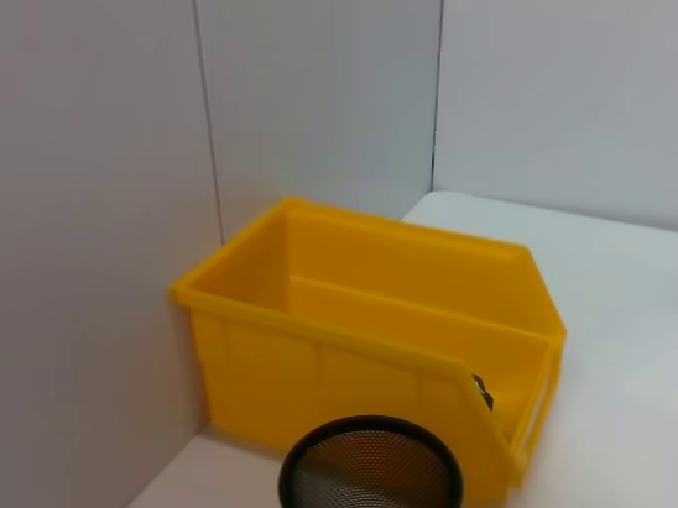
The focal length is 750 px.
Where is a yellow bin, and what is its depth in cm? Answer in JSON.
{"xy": [332, 313], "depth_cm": 56.7}
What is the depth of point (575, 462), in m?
0.493
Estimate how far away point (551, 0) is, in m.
0.722
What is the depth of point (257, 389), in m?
0.468
